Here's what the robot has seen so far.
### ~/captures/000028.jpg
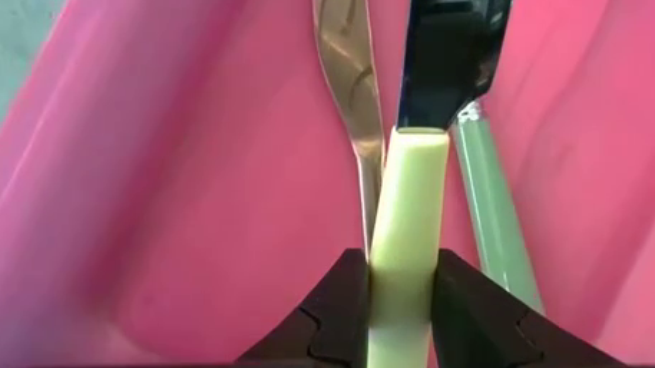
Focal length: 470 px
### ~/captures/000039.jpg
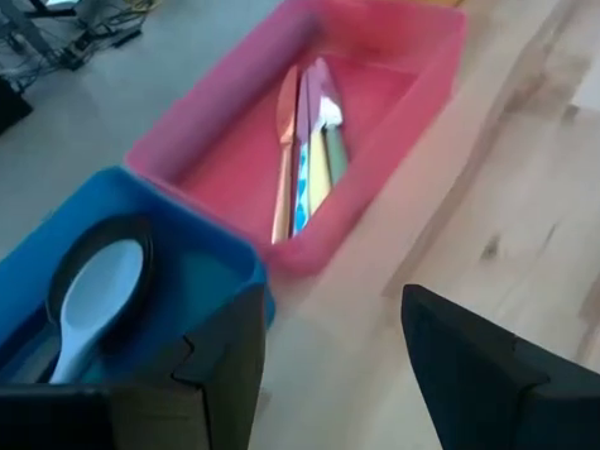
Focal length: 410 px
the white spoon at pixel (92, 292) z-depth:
298 mm
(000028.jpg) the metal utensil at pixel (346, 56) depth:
165 mm
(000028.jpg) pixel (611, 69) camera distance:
162 mm
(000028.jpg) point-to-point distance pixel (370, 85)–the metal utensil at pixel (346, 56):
13 mm
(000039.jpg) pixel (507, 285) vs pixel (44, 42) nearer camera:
pixel (507, 285)
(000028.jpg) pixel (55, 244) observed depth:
147 mm
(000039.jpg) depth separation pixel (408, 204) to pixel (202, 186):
67 mm
